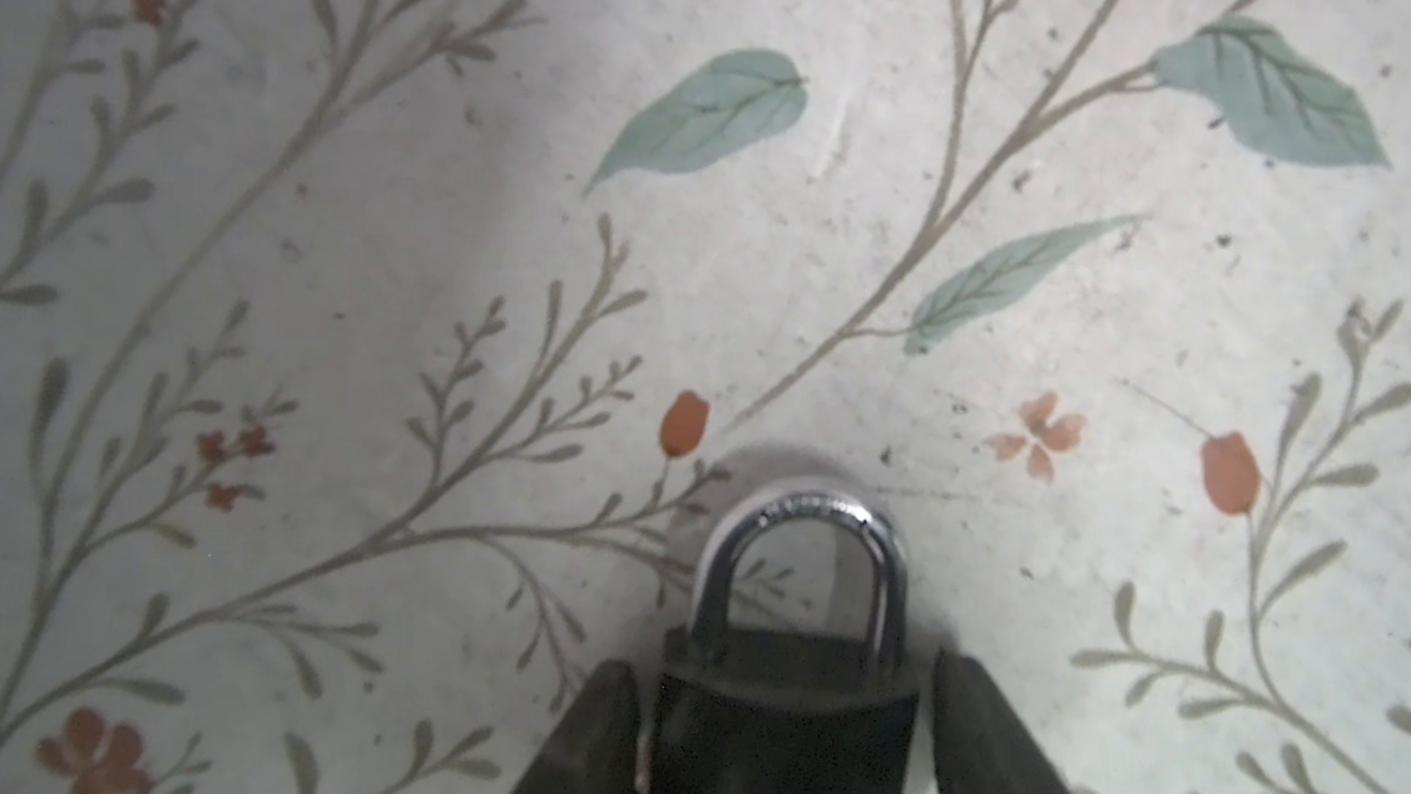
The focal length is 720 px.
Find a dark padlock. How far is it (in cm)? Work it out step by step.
Location: (785, 714)
Edge pixels: (660, 679), (915, 717)
Span in pixels = √((915 − 660)² + (717 − 679)²) = 258 px
Physical span ≈ 3.1 cm
Depth = focal length × physical span / span in pixels = 720 × 3.1 / 258 = 8.7 cm
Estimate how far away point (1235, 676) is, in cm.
9.9
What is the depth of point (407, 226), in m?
0.09
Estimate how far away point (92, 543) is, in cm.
9.3
